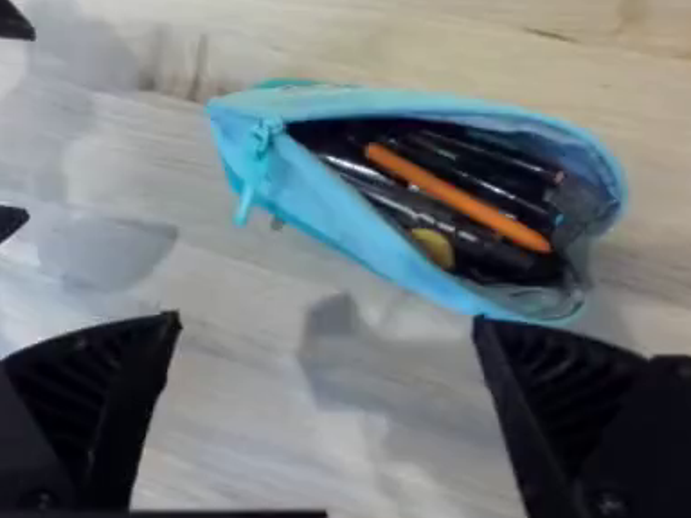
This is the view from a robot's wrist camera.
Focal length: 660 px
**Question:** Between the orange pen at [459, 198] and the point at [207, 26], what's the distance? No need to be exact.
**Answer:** They're about 21 centimetres apart.

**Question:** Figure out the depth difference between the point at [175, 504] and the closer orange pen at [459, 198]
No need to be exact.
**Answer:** Roughly 7 centimetres.

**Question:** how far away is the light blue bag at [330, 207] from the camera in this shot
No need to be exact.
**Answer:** Around 34 centimetres.

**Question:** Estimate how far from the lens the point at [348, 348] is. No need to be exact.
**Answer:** 41 centimetres, roughly.

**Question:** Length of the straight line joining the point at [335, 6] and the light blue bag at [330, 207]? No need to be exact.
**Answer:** Best guess: 16 centimetres.

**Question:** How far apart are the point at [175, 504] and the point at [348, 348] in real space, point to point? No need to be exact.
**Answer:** 16 centimetres

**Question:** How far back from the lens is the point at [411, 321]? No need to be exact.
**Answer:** About 41 centimetres.

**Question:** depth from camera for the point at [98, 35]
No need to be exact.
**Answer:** The depth is 45 centimetres.

